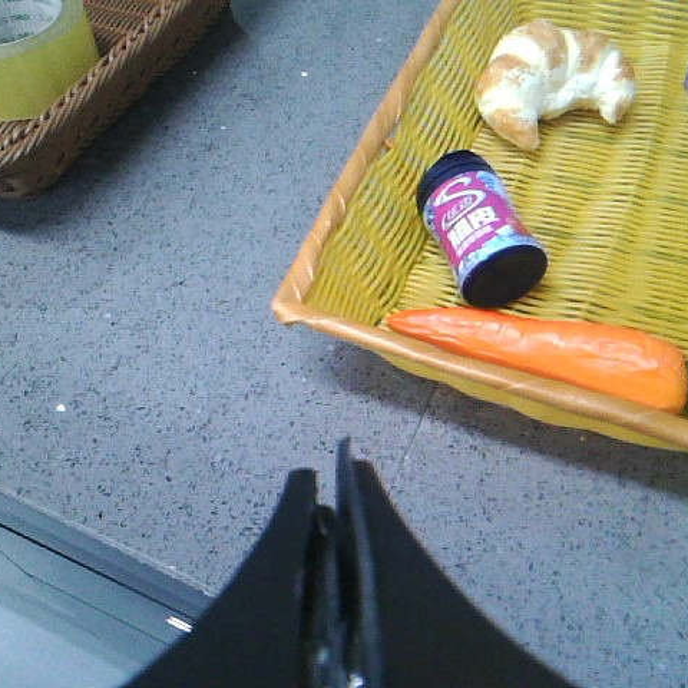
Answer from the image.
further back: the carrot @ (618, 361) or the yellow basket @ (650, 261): yellow basket
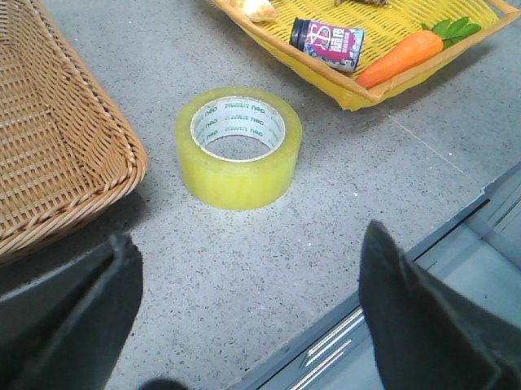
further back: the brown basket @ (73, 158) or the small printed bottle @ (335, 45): small printed bottle
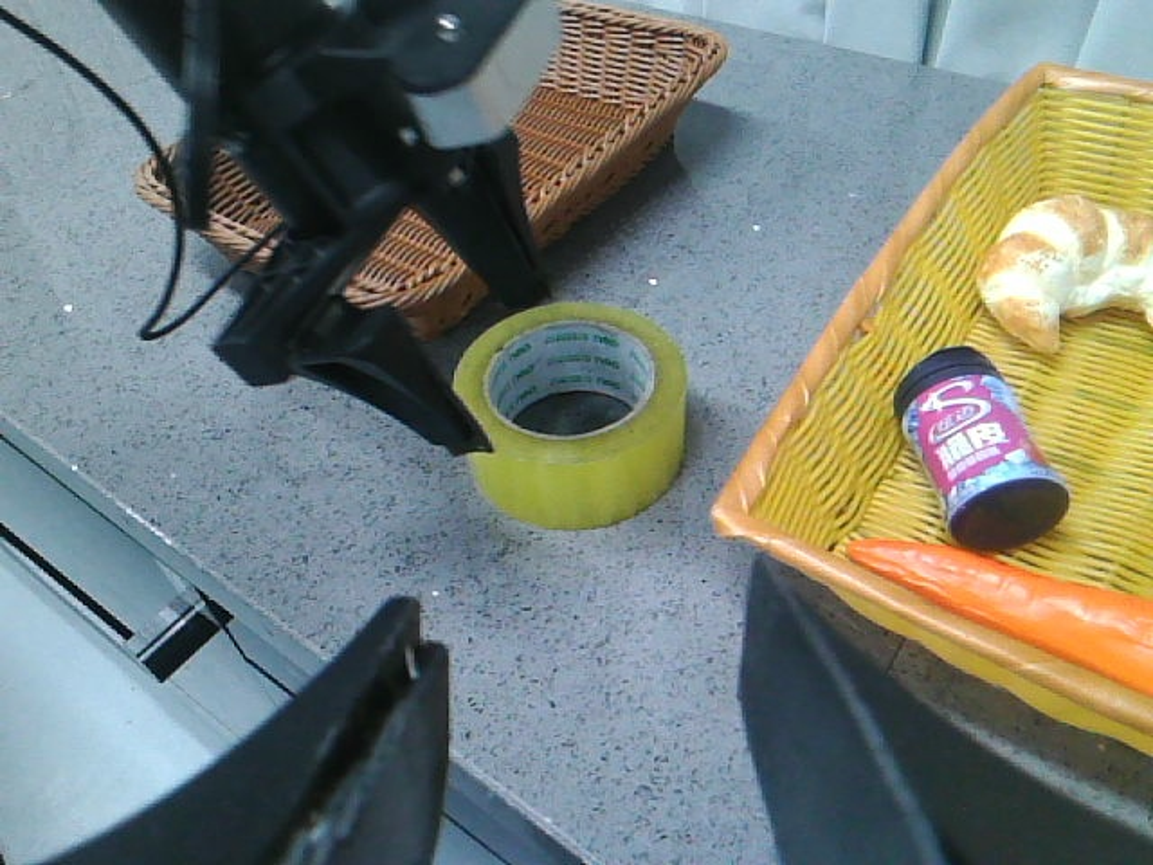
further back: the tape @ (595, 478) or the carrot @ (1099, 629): tape
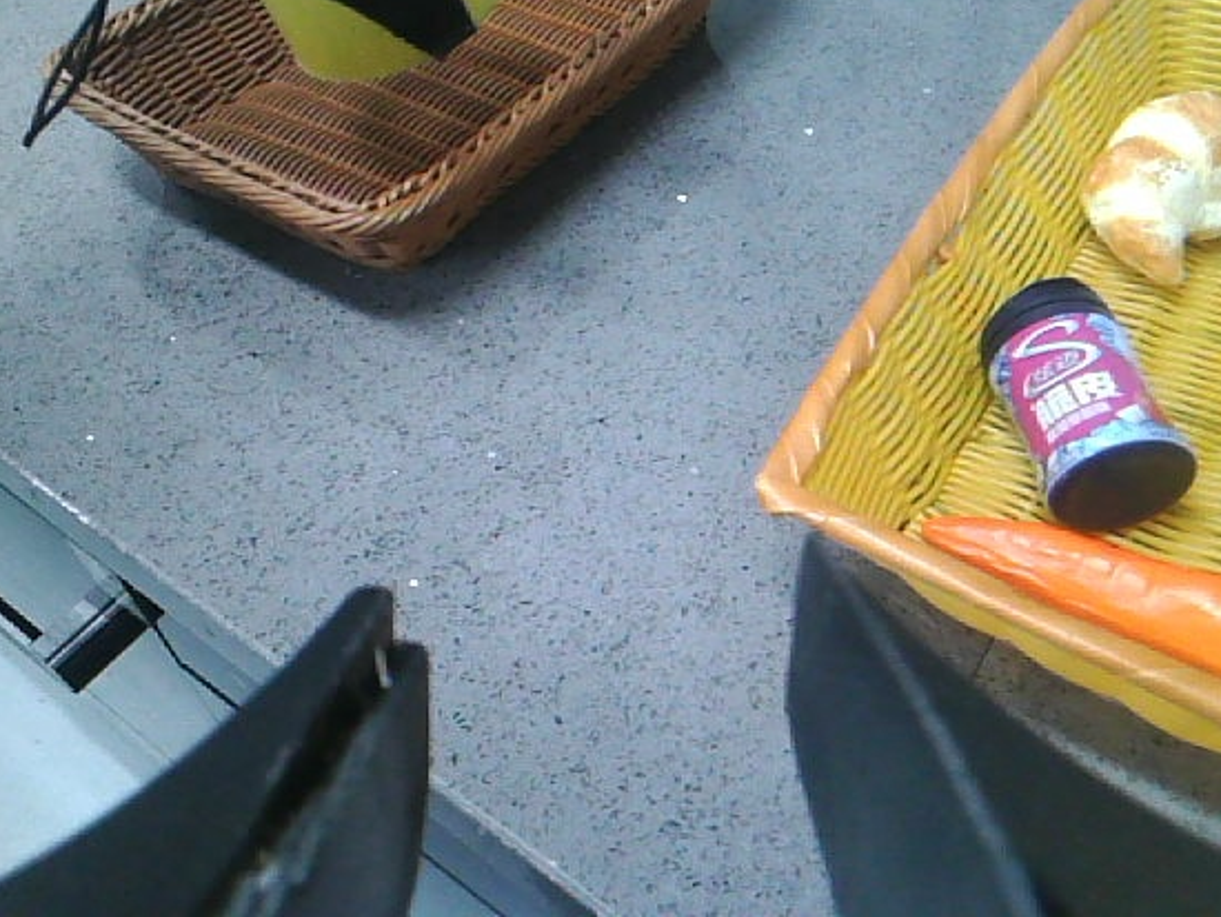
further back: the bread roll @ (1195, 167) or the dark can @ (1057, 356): bread roll
